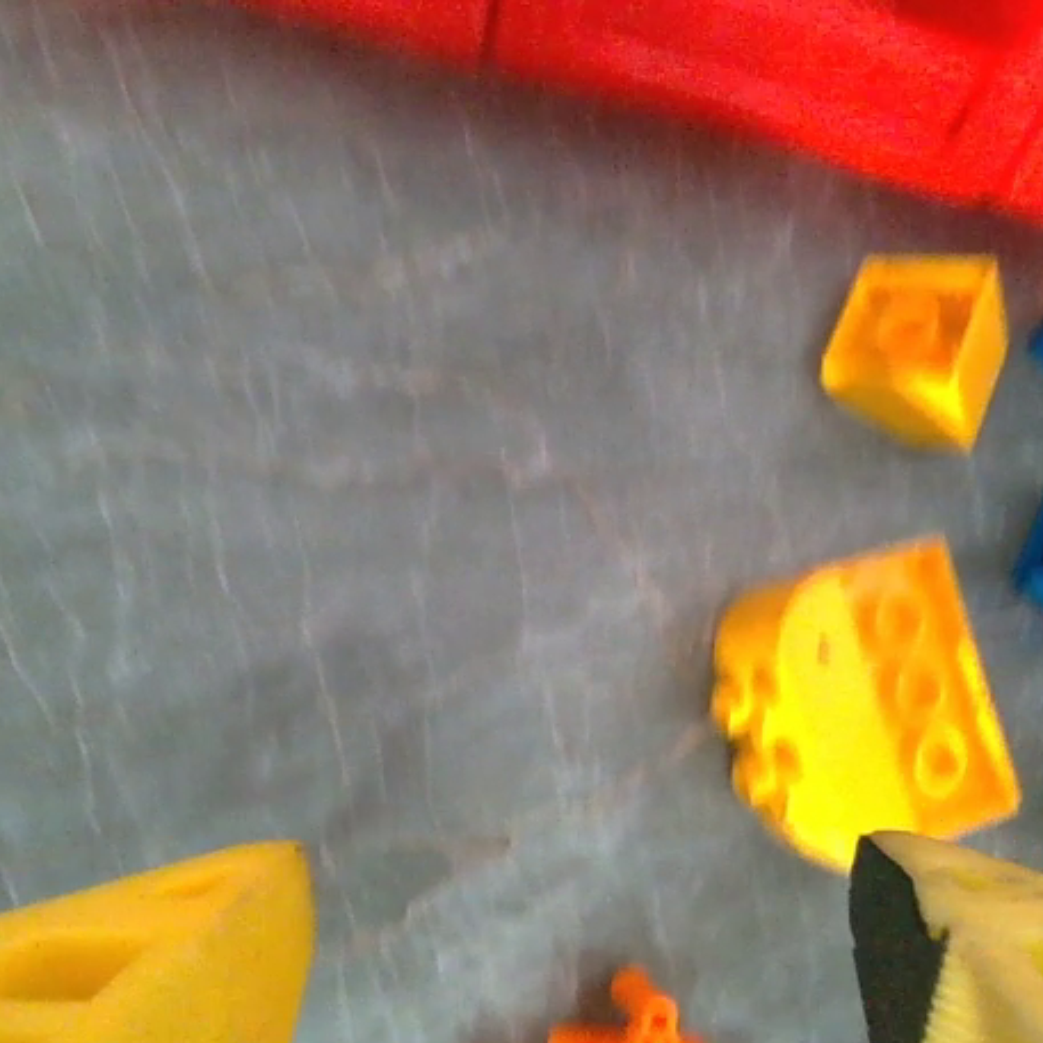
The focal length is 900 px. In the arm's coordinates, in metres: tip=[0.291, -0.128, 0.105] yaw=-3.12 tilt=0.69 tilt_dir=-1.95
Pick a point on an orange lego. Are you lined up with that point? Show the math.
Orange lego: at (852, 697)
Going straight down, the gripper lands at: (441, 797)
Gap right in the image: about 0.076 m
Gap up in the image: about 0.019 m
Image right, in the arm's axes = (cos(yaw), sin(yaw)) = (cos(-3.12), sin(-3.12)) = (-1.000, -0.022)
Image up, in the arm's axes = (-sin(yaw), cos(yaw)) = (0.022, -1.000)
Move = gap right * image right + gap up * image up = 0.076 * (-1.000, -0.022) + 0.019 * (0.022, -1.000) = (-0.076, -0.021) m
Target = tip + move = (0.291, -0.128) + (-0.076, -0.021) = (0.215, -0.149) m
Distance to move = sqrt((-0.076)^2 + (-0.021)^2) = 0.079 m
Lined up (within 0.02 m)? 0.079 >= 0.02, so no
